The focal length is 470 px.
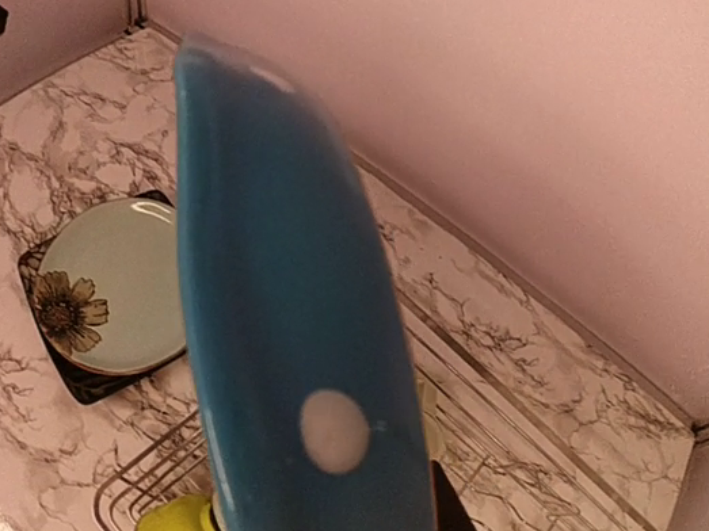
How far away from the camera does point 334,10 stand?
515 millimetres

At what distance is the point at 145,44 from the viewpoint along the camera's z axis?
670mm

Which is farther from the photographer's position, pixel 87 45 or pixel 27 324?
pixel 87 45

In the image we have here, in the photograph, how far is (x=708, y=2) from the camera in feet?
0.894

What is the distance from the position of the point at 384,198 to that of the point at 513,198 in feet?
0.545

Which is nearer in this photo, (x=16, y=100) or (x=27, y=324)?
(x=27, y=324)

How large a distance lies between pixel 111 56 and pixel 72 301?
453 millimetres

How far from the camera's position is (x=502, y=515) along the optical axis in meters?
0.424

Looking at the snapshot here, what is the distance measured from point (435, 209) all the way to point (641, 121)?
301 millimetres

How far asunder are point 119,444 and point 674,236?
1.991 ft

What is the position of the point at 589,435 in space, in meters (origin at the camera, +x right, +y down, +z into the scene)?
(0.284, 0.207, 0.492)

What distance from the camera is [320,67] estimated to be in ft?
1.925

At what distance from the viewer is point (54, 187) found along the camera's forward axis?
49.6 cm

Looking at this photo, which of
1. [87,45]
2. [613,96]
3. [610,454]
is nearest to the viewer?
[613,96]

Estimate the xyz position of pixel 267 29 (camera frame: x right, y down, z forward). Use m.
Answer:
(-0.122, -0.333, 0.594)

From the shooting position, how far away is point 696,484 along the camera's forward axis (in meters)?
0.477

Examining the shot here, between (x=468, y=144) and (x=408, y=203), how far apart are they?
0.118 metres

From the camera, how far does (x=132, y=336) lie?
41.4cm

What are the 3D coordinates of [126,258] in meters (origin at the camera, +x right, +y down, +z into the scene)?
(-0.240, -0.007, 0.453)

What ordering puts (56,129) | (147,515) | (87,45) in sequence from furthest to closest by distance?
(87,45) → (56,129) → (147,515)

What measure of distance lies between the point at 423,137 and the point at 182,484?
475 mm

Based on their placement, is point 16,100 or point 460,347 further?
point 16,100

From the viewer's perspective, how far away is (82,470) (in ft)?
1.161
